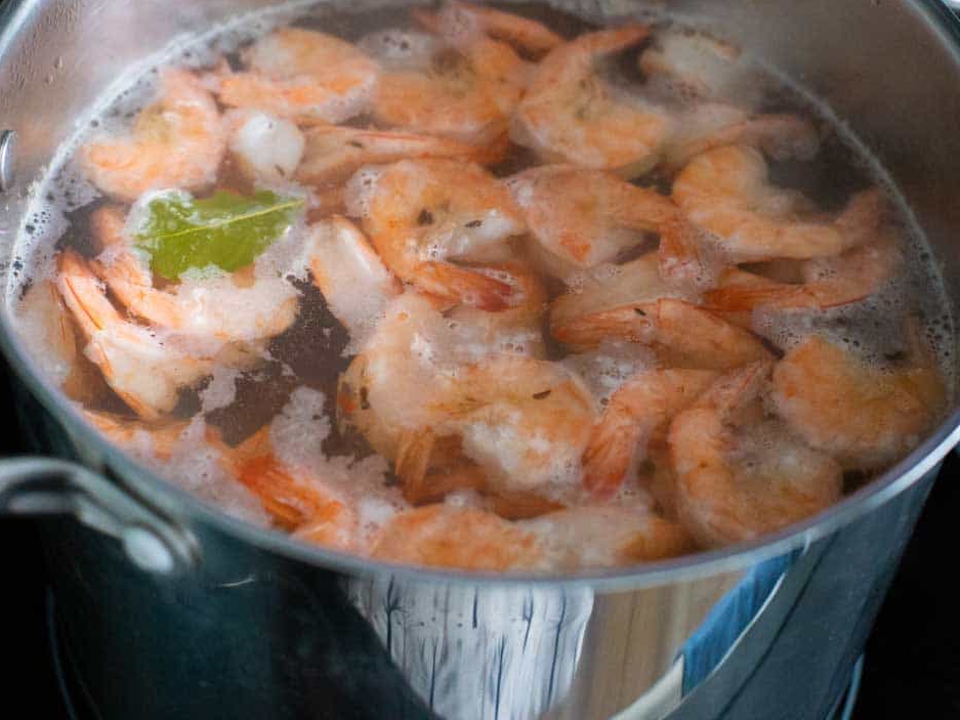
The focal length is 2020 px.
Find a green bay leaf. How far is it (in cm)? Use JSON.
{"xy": [211, 228], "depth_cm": 50.2}
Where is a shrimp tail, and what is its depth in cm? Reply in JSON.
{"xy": [463, 286], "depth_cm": 48.9}
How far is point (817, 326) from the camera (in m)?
0.494
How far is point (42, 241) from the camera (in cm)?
50.8
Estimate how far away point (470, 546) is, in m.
0.417
